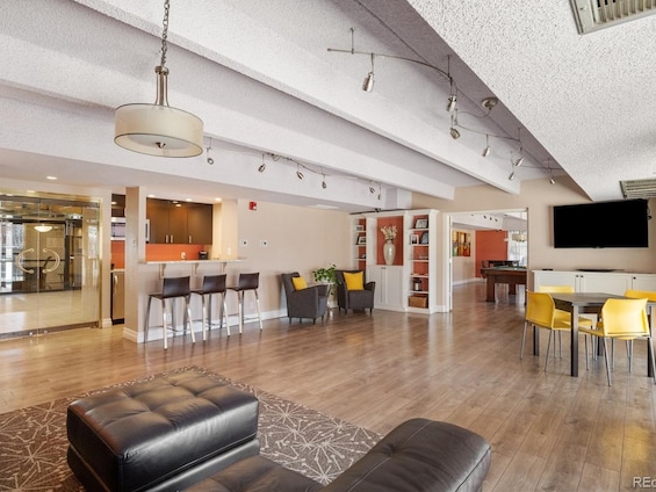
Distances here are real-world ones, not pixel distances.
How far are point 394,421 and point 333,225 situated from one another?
645 centimetres

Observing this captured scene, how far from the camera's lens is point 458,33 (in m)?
1.66

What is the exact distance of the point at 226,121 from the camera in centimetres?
372

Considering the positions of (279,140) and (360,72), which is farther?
(279,140)

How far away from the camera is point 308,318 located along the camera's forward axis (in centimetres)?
755

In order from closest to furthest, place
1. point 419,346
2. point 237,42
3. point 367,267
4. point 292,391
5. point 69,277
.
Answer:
point 237,42
point 292,391
point 419,346
point 69,277
point 367,267

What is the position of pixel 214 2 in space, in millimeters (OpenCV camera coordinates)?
(-665, -1428, 2233)

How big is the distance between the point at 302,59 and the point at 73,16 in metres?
1.42

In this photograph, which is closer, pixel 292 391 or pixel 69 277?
pixel 292 391

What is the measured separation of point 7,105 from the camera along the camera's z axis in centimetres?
351

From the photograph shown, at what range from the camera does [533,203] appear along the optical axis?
289 inches

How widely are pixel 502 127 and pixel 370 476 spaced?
4.16 meters

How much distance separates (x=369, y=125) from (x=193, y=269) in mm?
4504

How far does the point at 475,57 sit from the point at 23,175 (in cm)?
623

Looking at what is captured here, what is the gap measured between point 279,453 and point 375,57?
295 centimetres

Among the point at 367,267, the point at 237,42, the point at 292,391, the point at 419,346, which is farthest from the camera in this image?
the point at 367,267

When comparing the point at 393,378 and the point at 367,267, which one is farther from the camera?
the point at 367,267

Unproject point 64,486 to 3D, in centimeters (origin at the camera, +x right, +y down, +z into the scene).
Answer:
(-155, 142, 227)

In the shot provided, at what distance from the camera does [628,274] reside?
606 cm

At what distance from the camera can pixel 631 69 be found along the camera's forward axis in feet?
6.30

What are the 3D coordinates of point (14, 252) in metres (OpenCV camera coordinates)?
(-5.15, 0.10, 6.34)

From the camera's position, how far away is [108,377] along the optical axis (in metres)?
4.17

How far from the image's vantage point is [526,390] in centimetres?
372
